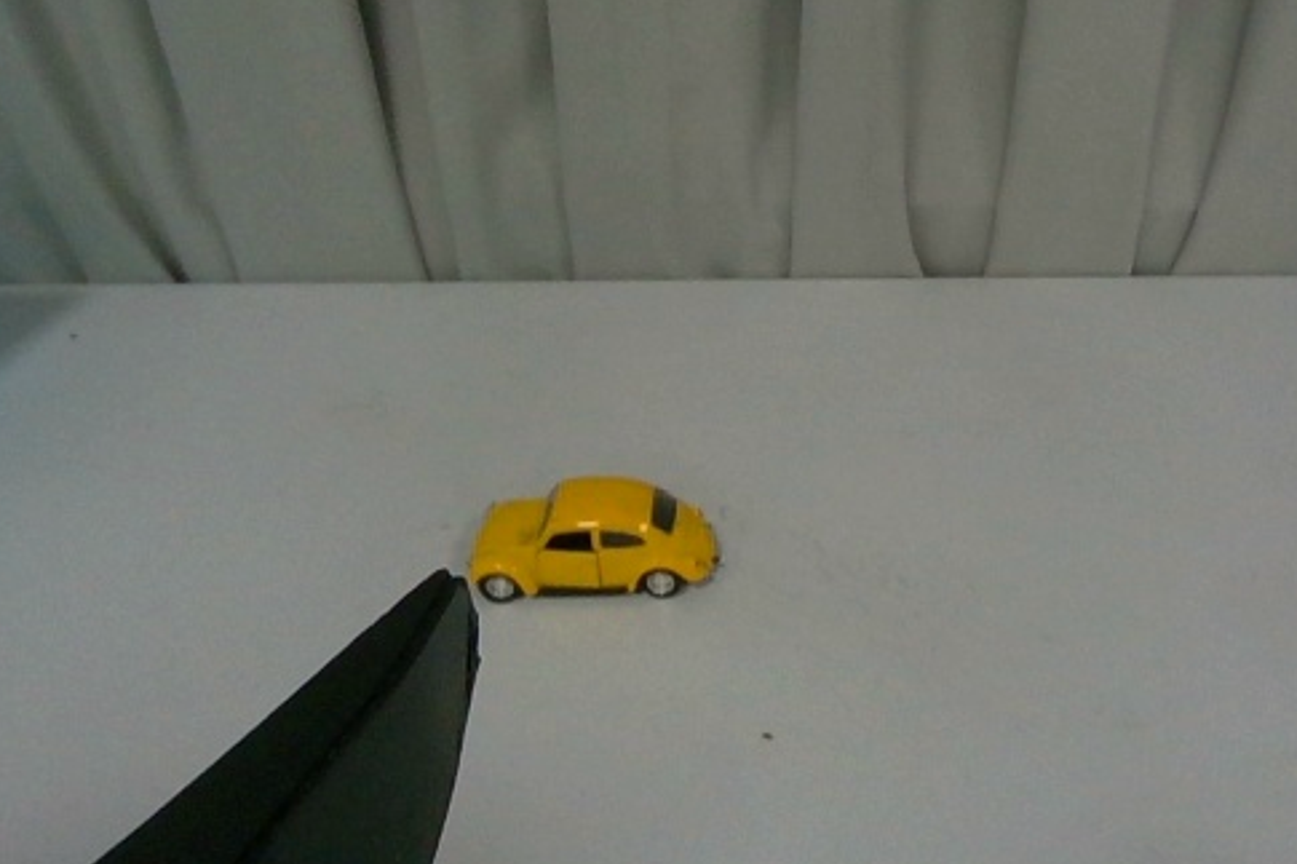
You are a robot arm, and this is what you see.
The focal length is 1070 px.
- What does the toy at column 605, row 533 measure across?
a) 0.102 meters
b) 0.048 meters
- b
- Give me the depth of the toy at column 605, row 533.
a) 0.768 meters
b) 0.244 meters
c) 0.433 meters
d) 1.365 meters
- c
- Estimate the actual length of the toy at column 605, row 533.
a) 0.062 meters
b) 0.099 meters
- b
